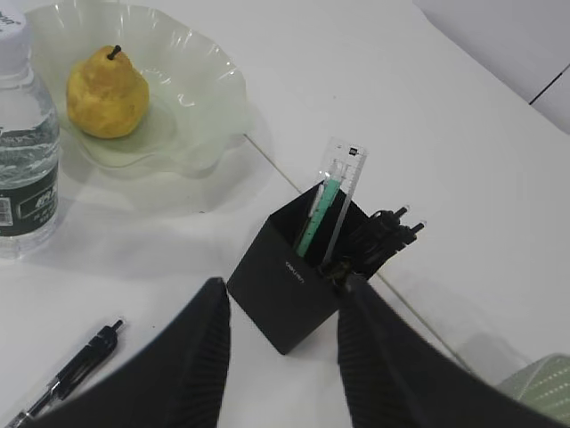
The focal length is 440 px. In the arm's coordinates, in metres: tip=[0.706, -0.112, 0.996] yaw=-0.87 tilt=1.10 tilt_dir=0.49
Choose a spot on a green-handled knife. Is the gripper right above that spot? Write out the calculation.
Green-handled knife: at (313, 222)
Spot straight below the gripper: (143, 423)
Offset right in the picture ≈ 0.093 m
Offset up in the picture ≈ 0.130 m
Picture right, in the arm's axes = (cos(yaw), sin(yaw)) = (cos(-0.87), sin(-0.87)) = (0.645, -0.764)
Picture up, in the arm's axes = (-sin(yaw), cos(yaw)) = (0.764, 0.645)
Move = offset right × picture right + offset up × picture up = 0.093 × (0.645, -0.764) + 0.130 × (0.764, 0.645) = (0.159, 0.013) m
New position = tip + move = (0.706, -0.112) + (0.159, 0.013) = (0.865, -0.099) m
Length of the move = √(0.159² + 0.013²) = 0.160 m
Lined up (within 0.02 m)? 0.160 ≥ 0.02, so no
